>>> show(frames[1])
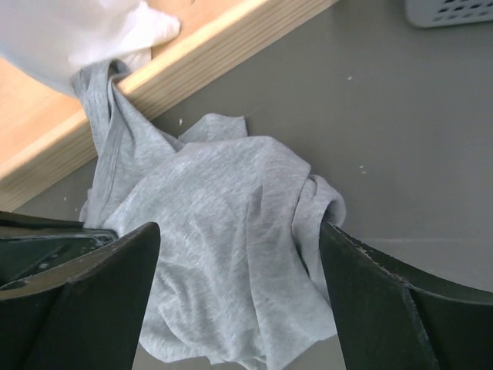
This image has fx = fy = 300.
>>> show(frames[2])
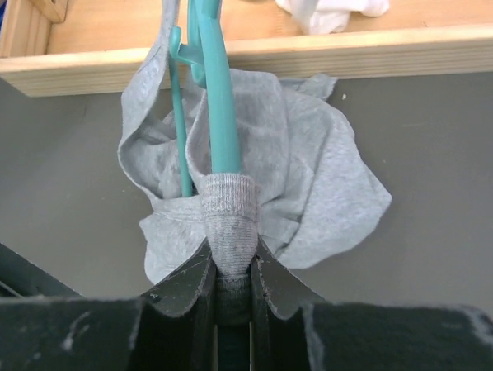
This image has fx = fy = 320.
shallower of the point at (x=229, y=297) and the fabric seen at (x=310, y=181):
the point at (x=229, y=297)
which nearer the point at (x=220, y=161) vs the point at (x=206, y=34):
the point at (x=220, y=161)
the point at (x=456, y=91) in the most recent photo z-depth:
12.7 in
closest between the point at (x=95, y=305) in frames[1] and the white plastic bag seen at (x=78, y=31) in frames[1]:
the point at (x=95, y=305) in frames[1]
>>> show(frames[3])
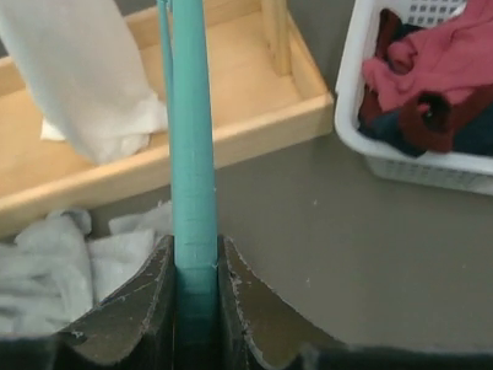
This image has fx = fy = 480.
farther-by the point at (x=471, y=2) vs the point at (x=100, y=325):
17.0 in
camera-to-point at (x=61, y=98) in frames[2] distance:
14.6 in
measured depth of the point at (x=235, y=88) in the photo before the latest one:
11.1 in
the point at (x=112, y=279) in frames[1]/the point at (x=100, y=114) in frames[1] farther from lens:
the point at (x=100, y=114) in frames[1]
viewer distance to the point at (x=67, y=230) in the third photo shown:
18.4 in
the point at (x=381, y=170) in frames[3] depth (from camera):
18.9 in
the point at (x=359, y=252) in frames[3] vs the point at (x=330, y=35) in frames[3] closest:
the point at (x=359, y=252) in frames[3]
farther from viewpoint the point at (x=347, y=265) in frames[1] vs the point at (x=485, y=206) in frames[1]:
the point at (x=485, y=206) in frames[1]
